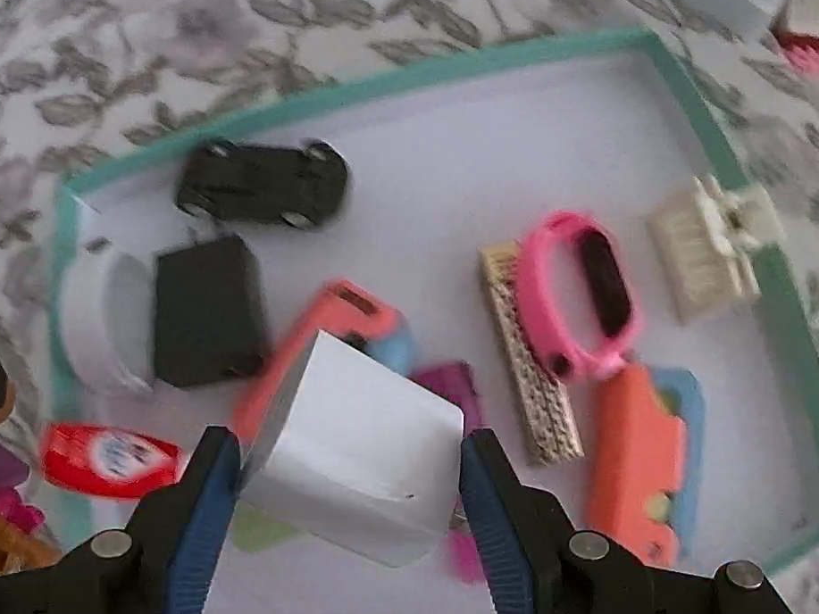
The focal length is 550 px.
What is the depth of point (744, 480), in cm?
16.4
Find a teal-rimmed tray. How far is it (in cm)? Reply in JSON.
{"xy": [770, 292], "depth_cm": 17.2}
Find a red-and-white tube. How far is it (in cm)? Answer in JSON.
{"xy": [111, 460], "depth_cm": 17.4}
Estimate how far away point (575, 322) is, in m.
0.197
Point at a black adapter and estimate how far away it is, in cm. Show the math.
Location: (208, 311)
Edge pixels: (193, 244), (217, 383)
Size in pixels = √((217 - 193)² + (383 - 244)²) = 141 px
True size ≈ 5.4 cm
Depth = focal length × true size / size in pixels = 550 × 5.4 / 141 = 21.1 cm
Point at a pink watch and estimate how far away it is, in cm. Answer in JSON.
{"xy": [579, 294], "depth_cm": 19.9}
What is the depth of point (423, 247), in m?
0.219
